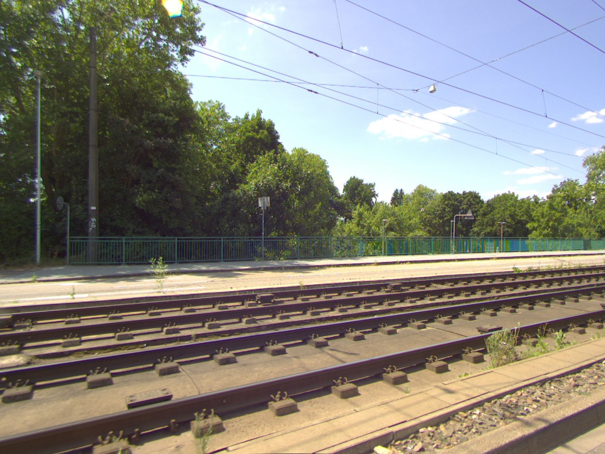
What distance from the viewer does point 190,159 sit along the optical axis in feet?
76.2

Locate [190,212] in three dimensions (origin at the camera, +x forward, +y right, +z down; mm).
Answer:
(22304, -6732, -810)

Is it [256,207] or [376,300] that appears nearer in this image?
[376,300]

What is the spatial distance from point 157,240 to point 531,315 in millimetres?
17009

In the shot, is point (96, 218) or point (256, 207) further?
point (256, 207)

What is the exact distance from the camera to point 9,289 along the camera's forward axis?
10.2 meters

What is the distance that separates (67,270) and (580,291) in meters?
16.9

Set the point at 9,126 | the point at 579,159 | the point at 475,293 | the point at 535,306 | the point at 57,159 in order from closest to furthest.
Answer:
the point at 535,306 < the point at 475,293 < the point at 9,126 < the point at 57,159 < the point at 579,159

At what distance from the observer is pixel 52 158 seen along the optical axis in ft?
68.0

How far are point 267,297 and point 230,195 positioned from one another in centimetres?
1512

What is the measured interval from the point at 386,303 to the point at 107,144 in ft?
60.9

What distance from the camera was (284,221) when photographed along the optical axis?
23.2 meters

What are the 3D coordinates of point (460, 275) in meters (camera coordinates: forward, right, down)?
(12.27, 5.20, 1.52)

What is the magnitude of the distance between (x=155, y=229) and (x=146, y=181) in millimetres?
2698

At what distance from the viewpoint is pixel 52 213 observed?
19509mm

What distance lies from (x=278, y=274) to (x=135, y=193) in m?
11.3

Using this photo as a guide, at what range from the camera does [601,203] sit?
186ft

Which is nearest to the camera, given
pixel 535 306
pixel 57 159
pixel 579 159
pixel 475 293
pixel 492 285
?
pixel 535 306

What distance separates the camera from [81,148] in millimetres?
20624

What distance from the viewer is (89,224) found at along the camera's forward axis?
18633 millimetres

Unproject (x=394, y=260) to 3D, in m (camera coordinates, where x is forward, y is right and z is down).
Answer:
(21.84, 5.38, 1.89)

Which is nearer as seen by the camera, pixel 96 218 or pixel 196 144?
pixel 96 218

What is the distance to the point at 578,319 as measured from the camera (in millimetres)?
6381
